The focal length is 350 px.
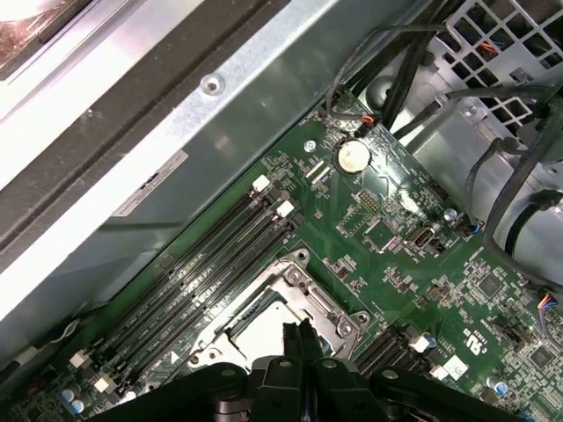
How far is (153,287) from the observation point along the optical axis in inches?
8.51

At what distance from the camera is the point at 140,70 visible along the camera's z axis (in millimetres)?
69

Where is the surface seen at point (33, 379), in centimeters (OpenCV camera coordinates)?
(-15.4, 10.1, 21.5)

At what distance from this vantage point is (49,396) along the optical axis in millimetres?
216

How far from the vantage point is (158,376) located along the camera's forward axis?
0.22m

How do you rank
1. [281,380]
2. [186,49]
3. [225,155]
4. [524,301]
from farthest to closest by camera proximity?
1. [524,301]
2. [225,155]
3. [281,380]
4. [186,49]

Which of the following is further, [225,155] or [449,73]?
[449,73]

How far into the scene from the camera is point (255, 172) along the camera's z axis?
0.22 metres

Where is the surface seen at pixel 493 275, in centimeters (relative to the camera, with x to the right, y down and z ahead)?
(13.9, 3.8, 22.6)

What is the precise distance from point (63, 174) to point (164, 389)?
0.06 meters

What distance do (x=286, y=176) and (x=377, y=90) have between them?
0.296ft

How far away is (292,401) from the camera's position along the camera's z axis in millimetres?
85

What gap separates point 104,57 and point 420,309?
0.27m

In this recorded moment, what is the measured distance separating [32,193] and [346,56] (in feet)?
0.55

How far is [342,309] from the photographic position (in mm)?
217

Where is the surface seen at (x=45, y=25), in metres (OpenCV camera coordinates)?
(-0.161, -0.132, 0.237)

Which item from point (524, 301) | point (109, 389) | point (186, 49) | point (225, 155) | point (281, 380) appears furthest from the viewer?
point (524, 301)

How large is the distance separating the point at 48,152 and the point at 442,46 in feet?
0.78

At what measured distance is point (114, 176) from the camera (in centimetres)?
7.0

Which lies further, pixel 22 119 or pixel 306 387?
pixel 22 119

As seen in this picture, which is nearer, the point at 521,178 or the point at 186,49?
the point at 186,49

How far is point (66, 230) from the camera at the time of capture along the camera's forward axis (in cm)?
7.0

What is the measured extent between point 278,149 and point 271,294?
91 mm
